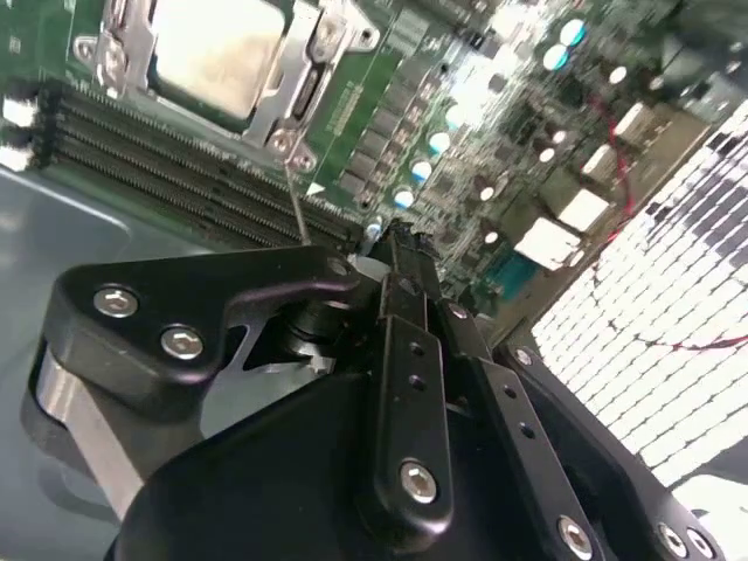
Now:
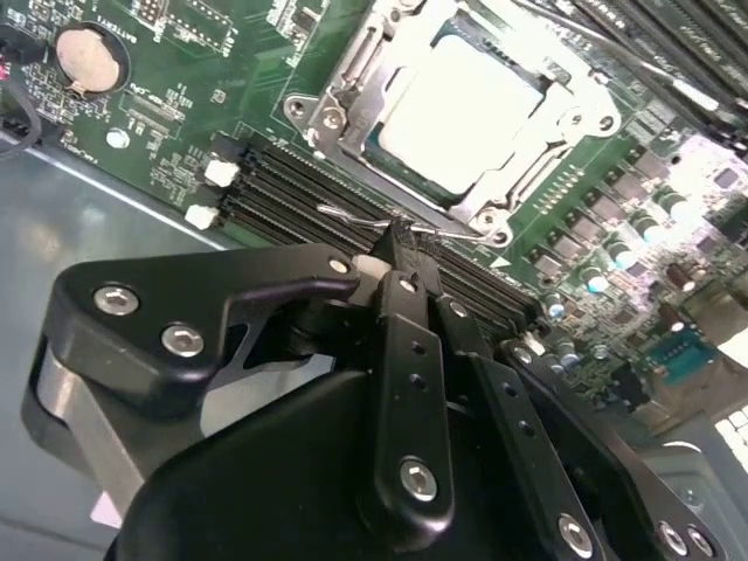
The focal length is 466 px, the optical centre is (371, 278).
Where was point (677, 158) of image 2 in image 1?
[444, 67]
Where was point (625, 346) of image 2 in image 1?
[463, 268]
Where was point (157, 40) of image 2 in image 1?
out of view
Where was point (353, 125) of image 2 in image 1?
[132, 60]
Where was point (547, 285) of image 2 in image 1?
[366, 209]
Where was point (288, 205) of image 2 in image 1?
[105, 147]
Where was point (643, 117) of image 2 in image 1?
[400, 28]
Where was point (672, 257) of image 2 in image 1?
[475, 169]
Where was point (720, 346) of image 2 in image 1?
[516, 246]
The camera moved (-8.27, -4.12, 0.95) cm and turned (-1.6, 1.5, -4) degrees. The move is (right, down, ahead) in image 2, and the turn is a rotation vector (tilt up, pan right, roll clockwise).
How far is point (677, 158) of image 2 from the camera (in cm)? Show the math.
Match in image 1: (444, 67)
Lens distortion: small
Without the rotation = (444, 67) rotated by (1.6, -1.5, 4) degrees = (448, 57)
Parallax in x = 448 - 677 = -229 px
Pixels from centre = 448 - 371 = 77 px
Depth = (focal length · move right - pixels from centre · move ahead) / parallax = (466 · (-8.27) - 77 · 0.95) / (-229) = (-3853.82 - 73.15) / (-229) = -3926.97 / (-229) = 17.1 cm
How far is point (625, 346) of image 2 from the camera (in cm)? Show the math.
Match in image 1: (463, 268)
Lens distortion: small
Without the rotation = (463, 268) rotated by (1.6, -1.5, 4) degrees = (451, 261)
Parallax in x = 451 - 625 = -174 px
Pixels from centre = 451 - 371 = 80 px
Depth = (focal length · move right - pixels from centre · move ahead) / parallax = (466 · (-8.27) - 80 · 0.95) / (-174) = (-3853.82 - 76) / (-174) = -3929.82 / (-174) = 22.6 cm
